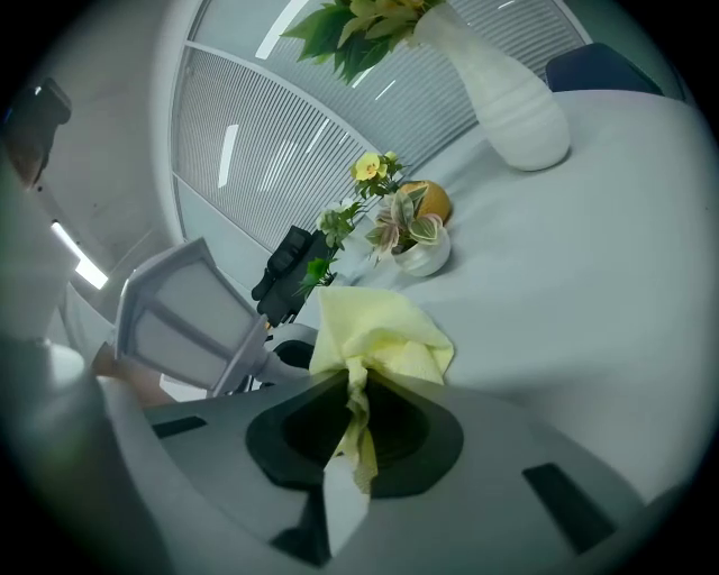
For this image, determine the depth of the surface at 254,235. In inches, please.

About 49.1 in.

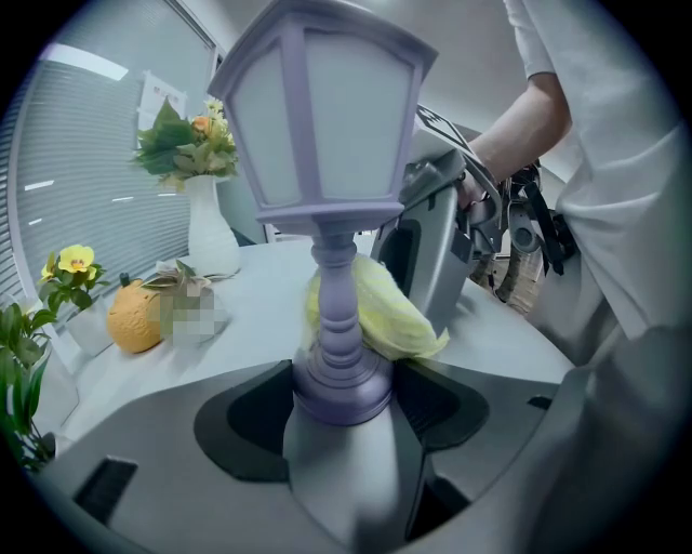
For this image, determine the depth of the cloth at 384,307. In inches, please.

About 3.1 in.

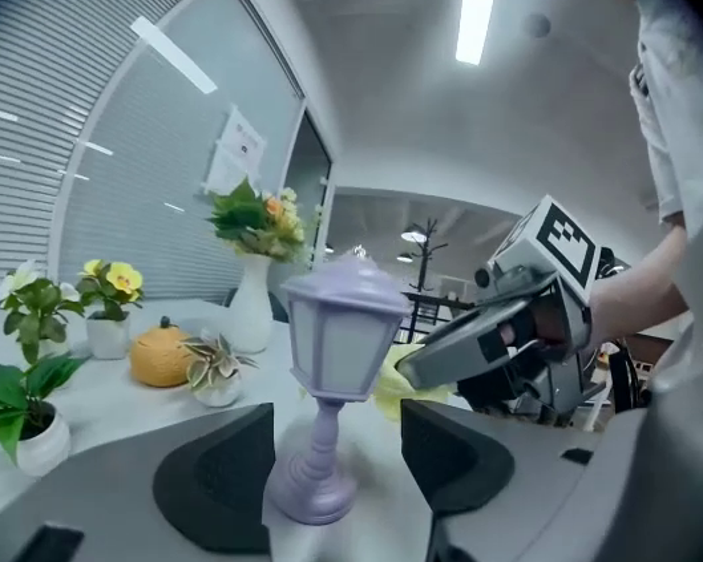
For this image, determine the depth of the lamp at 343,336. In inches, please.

About 3.6 in.

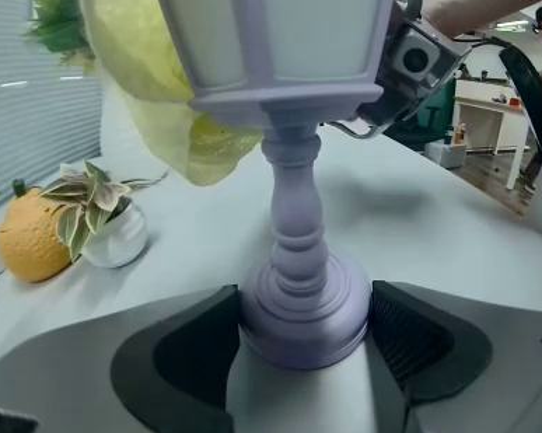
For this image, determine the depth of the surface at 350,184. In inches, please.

About 9.4 in.

